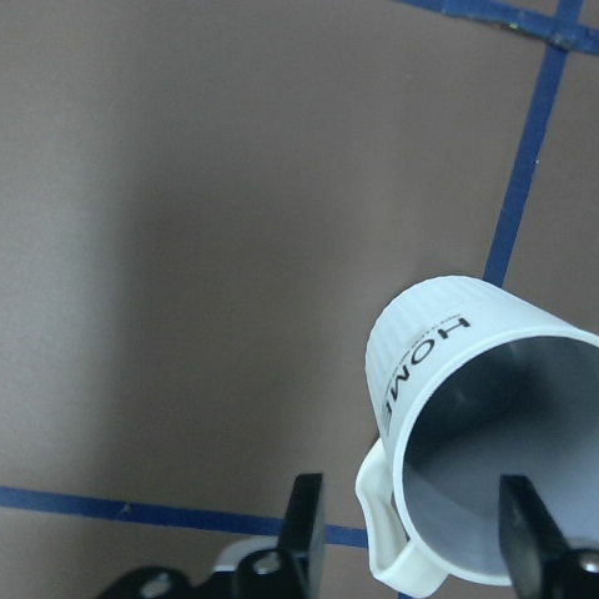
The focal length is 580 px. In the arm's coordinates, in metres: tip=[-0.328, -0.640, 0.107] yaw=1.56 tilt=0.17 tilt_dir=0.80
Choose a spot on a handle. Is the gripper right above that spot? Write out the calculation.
Handle: at (384, 549)
Going straight down, the gripper lands at: (402, 487)
Gap right in the image ≈ -0.001 m
Gap up in the image ≈ -0.043 m
Image right, in the arm's axes = (cos(yaw), sin(yaw)) = (cos(1.56), sin(1.56)) = (0.011, 1.000)
Image up, in the arm's axes = (-sin(yaw), cos(yaw)) = (-1.000, 0.011)
Move = gap right · image right + gap up · image up = -0.001 · (0.011, 1.000) + (-0.043) · (-1.000, 0.011) = (0.043, -0.001) m
Goal = tip + move = (-0.328, -0.640) + (0.043, -0.001) = (-0.285, -0.641) m
Distance to move = √(0.043² + (-0.001)²) = 0.043 m
Lined up (within 0.02 m)? 0.043 ≥ 0.02, so no
